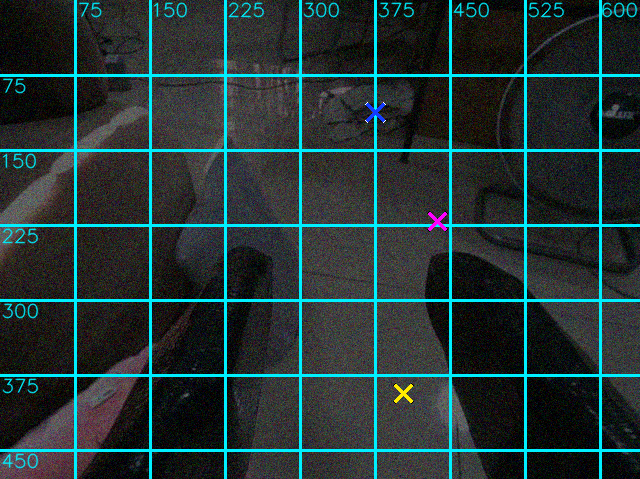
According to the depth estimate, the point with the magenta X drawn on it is 42 inches from the camera.
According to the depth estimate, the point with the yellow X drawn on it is 30 inches from the camera.
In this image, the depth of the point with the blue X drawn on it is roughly 52 inches.
